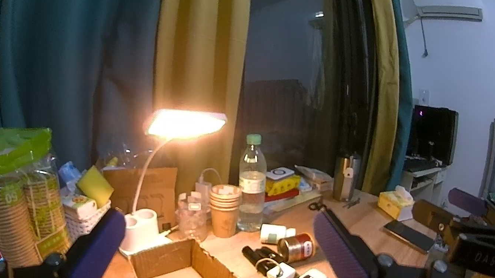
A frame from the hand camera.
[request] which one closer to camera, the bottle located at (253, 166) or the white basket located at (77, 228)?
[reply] The white basket is closer.
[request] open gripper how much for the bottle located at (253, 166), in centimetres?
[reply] I'd put it at 5.8 cm.
